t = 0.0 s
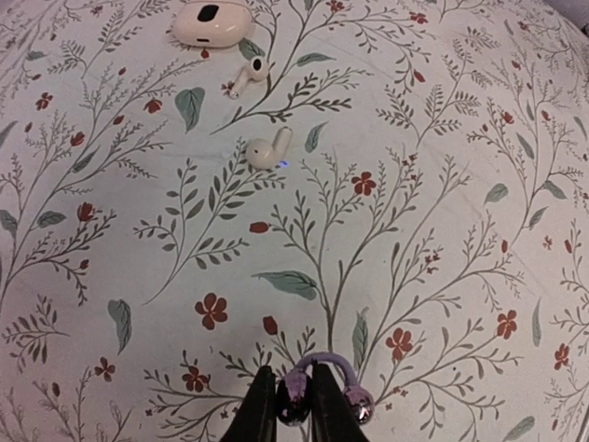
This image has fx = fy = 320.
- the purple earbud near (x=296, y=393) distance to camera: 7.5 centimeters
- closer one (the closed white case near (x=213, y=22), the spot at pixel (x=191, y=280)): the spot at pixel (x=191, y=280)
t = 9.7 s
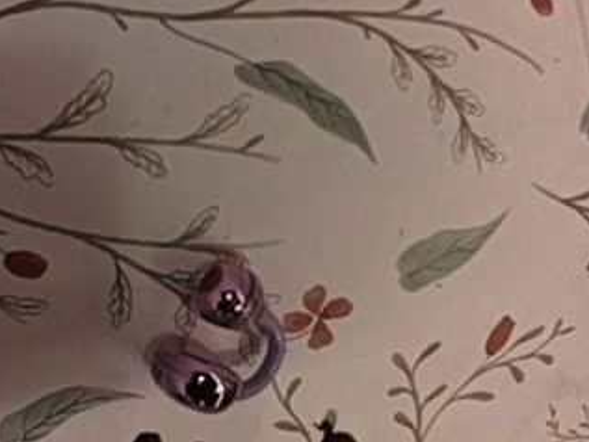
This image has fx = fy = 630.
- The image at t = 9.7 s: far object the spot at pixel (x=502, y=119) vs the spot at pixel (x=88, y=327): the spot at pixel (x=502, y=119)
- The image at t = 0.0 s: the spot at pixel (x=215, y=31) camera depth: 17.7 centimeters
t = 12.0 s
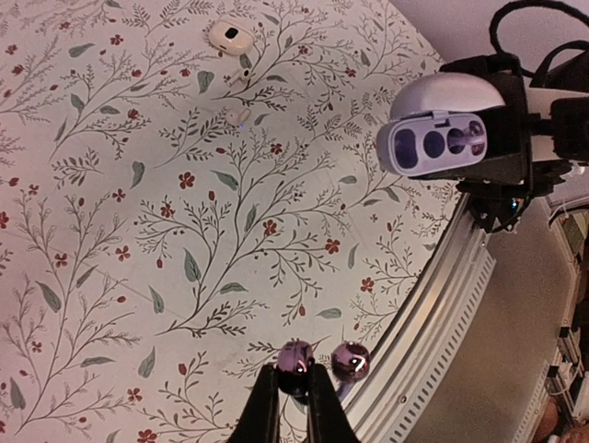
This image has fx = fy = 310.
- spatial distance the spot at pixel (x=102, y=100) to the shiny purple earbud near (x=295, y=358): 31.9 centimeters
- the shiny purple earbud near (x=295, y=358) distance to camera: 8.9 centimeters
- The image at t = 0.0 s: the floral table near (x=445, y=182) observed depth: 17.8 centimeters
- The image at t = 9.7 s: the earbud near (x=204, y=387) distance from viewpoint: 12.7 centimeters
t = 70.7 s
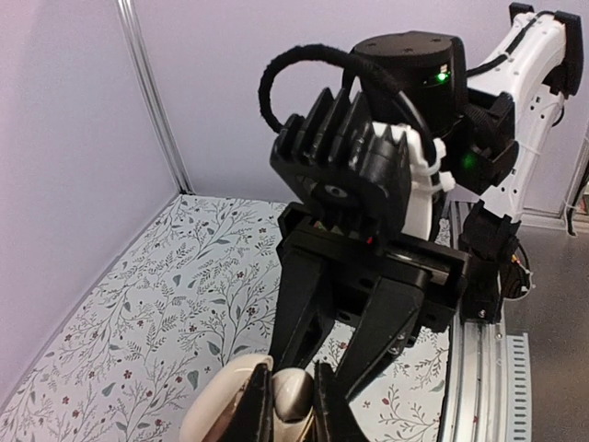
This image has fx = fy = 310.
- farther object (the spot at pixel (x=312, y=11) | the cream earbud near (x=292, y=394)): the spot at pixel (x=312, y=11)
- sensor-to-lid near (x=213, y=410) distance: 9.1 centimeters
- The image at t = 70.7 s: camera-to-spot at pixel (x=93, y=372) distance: 43.2 centimeters
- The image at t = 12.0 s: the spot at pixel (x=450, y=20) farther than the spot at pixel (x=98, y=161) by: 23.9 centimeters
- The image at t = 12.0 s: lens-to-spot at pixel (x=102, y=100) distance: 27.4 centimeters
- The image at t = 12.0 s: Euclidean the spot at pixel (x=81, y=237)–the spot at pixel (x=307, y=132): 26.9 centimeters
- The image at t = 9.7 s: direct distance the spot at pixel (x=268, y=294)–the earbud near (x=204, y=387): 2.3 centimeters
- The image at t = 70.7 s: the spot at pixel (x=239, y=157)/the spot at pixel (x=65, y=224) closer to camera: the spot at pixel (x=65, y=224)
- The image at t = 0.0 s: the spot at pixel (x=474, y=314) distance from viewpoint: 15.6 centimeters
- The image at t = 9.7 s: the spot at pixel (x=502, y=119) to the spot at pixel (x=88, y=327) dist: 10.3 centimeters
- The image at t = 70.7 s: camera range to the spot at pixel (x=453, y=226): 59.0 centimeters
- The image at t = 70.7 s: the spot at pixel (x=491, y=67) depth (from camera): 23.1 centimeters
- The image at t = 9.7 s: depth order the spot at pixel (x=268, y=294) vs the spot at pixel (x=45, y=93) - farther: the spot at pixel (x=268, y=294)
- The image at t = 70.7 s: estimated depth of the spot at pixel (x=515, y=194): 34.8 centimeters
